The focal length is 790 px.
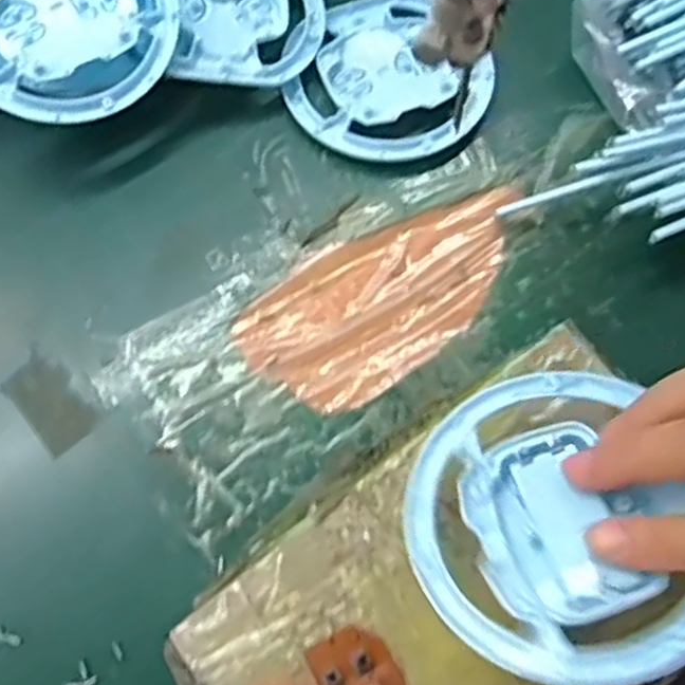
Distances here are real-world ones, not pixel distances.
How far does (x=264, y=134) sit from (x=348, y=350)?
121 mm

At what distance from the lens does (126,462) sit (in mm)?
333

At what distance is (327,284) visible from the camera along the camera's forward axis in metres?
0.367

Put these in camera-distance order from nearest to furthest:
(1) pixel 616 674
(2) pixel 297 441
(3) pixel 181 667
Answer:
(1) pixel 616 674, (3) pixel 181 667, (2) pixel 297 441

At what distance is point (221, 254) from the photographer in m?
0.368

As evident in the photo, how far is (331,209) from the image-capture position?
0.380 m

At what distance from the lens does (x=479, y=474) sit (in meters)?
0.290

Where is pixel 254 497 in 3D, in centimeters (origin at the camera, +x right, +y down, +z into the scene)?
(-3.7, 6.4, 33.2)

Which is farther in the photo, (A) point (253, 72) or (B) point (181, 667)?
(A) point (253, 72)

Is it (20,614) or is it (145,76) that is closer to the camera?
(20,614)

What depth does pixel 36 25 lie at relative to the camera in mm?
353

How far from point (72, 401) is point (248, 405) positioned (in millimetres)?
77

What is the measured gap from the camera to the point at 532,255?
377 mm

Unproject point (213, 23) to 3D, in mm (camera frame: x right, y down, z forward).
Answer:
(-64, -158, 385)

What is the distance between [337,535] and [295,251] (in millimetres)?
135

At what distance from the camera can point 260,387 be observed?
348 mm

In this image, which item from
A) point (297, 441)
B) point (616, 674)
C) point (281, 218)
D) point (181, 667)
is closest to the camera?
point (616, 674)

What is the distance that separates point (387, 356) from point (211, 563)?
0.115 meters

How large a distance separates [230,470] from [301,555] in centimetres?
5.1

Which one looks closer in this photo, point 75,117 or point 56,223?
point 75,117

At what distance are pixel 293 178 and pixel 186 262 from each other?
0.220 feet

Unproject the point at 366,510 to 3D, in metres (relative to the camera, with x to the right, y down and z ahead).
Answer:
(0.009, 0.064, 0.310)

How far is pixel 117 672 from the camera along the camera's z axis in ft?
1.004
